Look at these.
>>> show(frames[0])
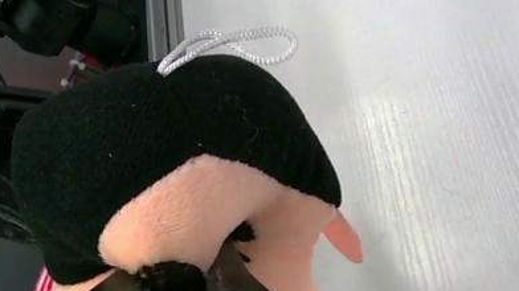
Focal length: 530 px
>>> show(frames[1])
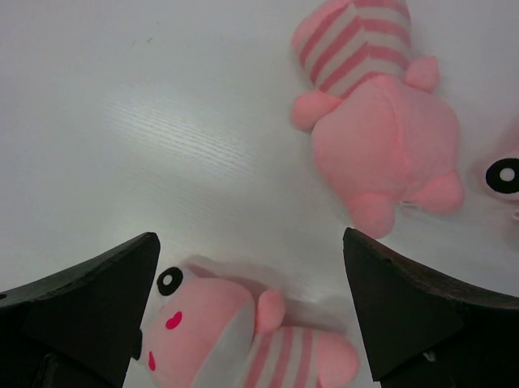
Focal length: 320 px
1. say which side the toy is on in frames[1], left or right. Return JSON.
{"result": "right"}
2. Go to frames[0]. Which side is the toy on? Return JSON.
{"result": "left"}
